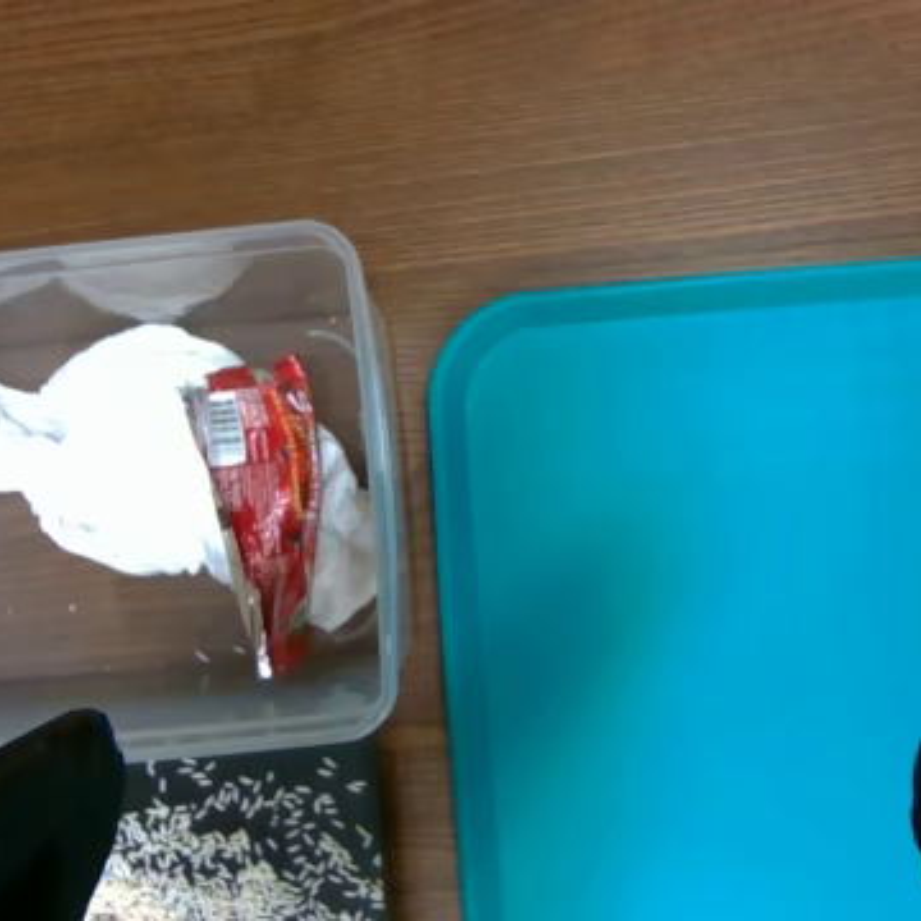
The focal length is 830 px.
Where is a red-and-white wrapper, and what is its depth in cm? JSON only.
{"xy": [267, 500], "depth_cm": 35.7}
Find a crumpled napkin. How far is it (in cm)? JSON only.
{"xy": [83, 461], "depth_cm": 36.7}
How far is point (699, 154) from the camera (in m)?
0.389
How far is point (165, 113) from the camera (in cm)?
40.6
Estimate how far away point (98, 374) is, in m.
0.372
